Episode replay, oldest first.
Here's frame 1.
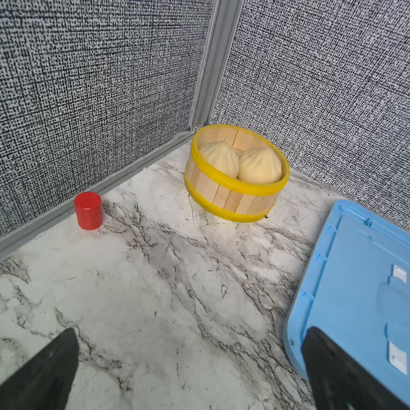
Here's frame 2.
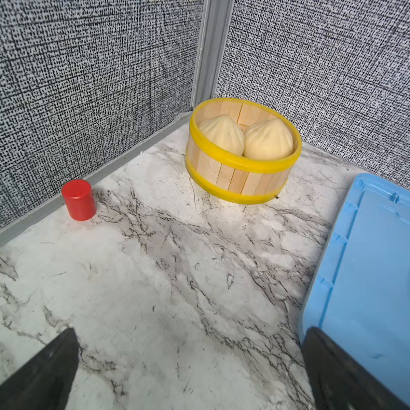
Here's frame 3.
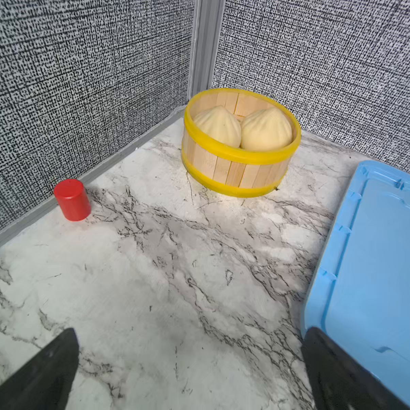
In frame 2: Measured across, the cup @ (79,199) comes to 2.9cm.
